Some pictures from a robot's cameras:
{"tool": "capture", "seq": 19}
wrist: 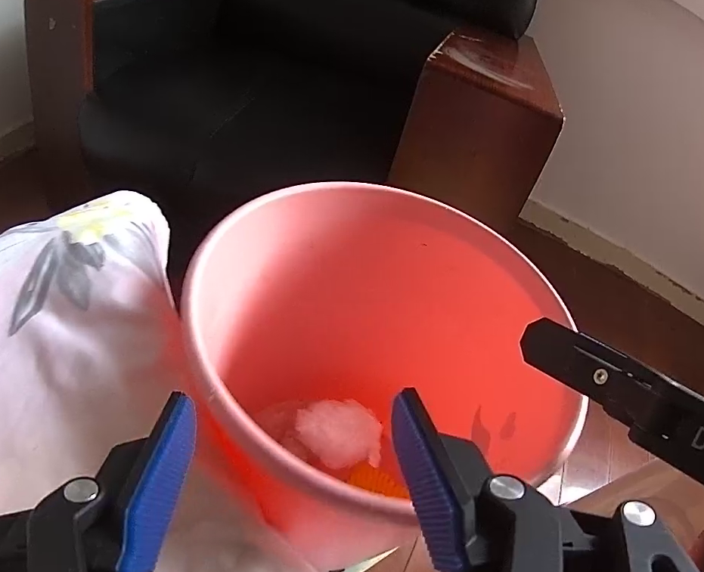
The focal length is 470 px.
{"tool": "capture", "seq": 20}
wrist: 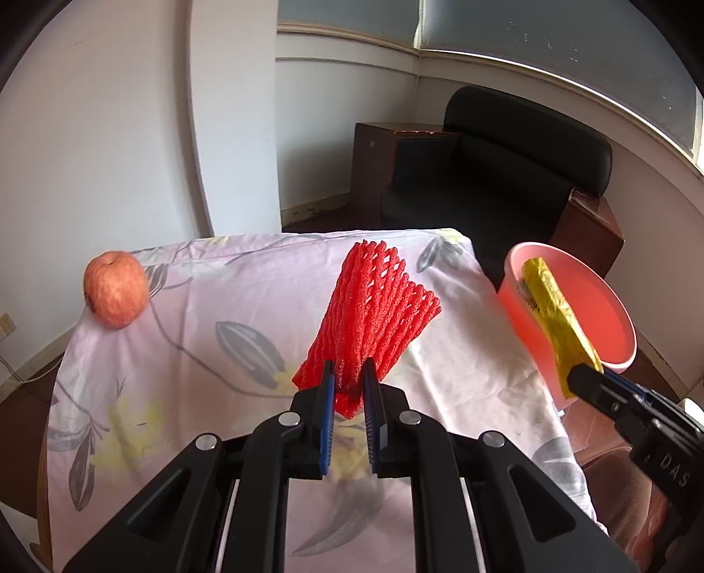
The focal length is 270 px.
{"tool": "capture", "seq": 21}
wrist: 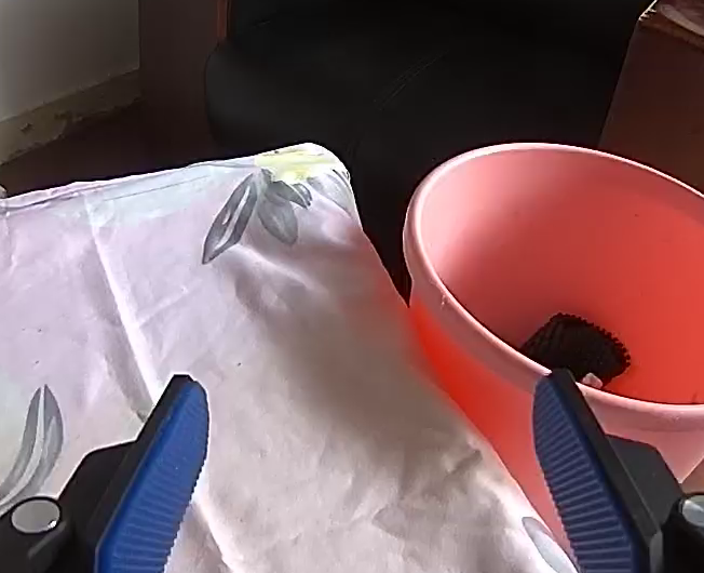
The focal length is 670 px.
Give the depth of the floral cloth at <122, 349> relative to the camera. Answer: 0.294 m
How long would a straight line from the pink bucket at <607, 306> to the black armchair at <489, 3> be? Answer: 0.799 m
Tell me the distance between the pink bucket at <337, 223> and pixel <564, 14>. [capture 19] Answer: 1.051 m
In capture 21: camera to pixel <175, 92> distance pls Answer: 0.979 m
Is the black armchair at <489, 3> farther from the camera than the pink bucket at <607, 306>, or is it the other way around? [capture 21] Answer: The black armchair
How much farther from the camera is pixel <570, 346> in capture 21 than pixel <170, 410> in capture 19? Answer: 0.338 m
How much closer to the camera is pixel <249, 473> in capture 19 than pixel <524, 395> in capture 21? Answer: 0.080 m
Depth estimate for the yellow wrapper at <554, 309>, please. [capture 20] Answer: 0.127 m
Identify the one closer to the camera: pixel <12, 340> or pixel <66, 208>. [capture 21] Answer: Pixel <12, 340>
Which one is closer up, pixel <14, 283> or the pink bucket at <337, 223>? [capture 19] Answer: Pixel <14, 283>
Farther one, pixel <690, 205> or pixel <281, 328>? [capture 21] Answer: Pixel <690, 205>
